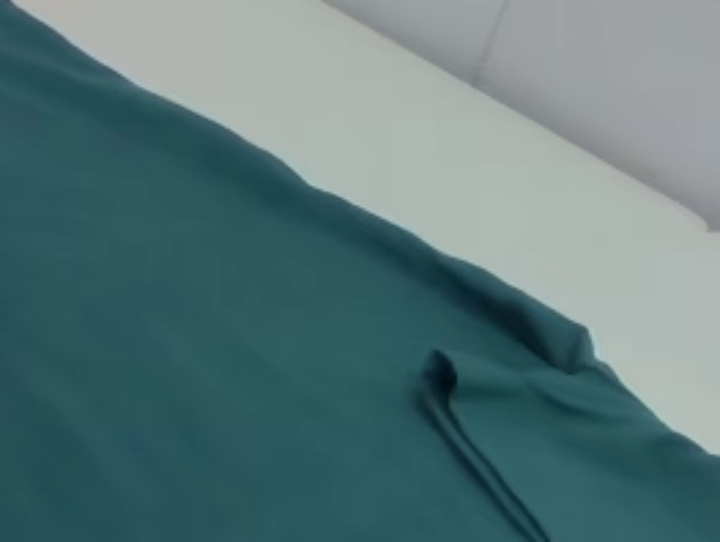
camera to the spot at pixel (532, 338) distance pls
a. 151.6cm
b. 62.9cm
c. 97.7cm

b

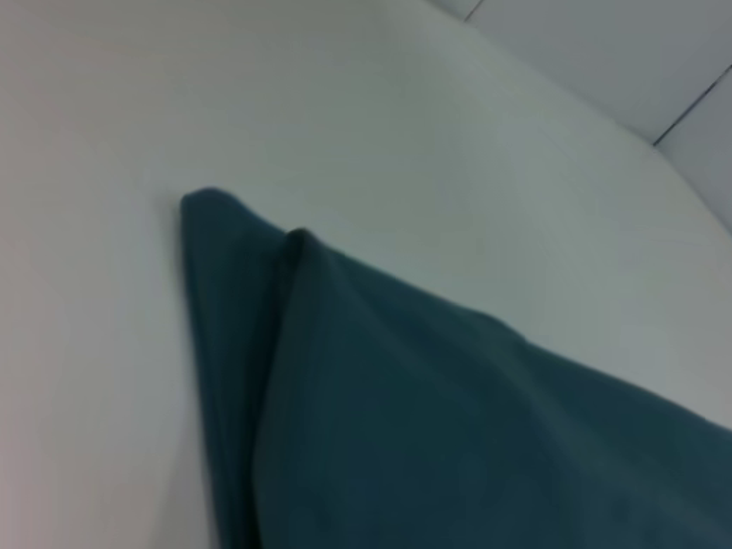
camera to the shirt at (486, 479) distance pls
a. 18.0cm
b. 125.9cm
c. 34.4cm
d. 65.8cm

c

